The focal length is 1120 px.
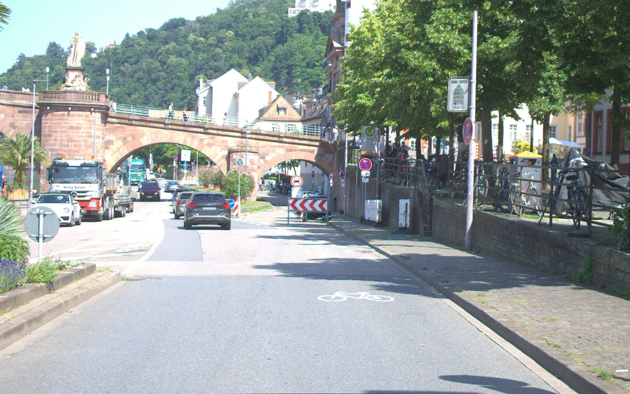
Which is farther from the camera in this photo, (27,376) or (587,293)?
(587,293)

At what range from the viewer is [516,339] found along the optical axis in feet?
35.9

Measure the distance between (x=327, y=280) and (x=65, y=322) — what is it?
626 cm

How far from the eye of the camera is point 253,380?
8560 millimetres

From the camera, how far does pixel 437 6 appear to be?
1223 inches

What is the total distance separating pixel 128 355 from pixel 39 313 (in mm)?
2410

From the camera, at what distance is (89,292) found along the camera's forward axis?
573 inches

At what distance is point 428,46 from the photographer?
99.4 feet

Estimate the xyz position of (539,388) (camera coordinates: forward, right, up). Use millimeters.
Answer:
(8434, 1700, -1453)

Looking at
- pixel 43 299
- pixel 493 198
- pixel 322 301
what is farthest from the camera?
pixel 493 198

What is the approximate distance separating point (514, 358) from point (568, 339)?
2.26ft

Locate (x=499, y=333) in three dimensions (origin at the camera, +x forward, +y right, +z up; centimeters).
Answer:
(1172, 194, -145)

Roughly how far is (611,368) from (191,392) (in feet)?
10.2

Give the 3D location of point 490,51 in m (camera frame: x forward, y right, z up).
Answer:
(27.06, 4.27, 3.38)

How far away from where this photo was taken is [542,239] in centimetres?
1943

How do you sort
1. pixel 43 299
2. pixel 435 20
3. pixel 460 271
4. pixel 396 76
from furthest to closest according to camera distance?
pixel 396 76
pixel 435 20
pixel 460 271
pixel 43 299

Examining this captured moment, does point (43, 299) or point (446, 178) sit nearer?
point (43, 299)

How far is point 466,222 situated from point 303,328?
55.7ft

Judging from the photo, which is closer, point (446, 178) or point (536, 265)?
point (536, 265)

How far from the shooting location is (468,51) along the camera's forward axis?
26.8 metres

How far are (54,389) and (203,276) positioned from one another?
10708 millimetres

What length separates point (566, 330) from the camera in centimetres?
1092

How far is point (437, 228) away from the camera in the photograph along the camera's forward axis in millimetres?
34351
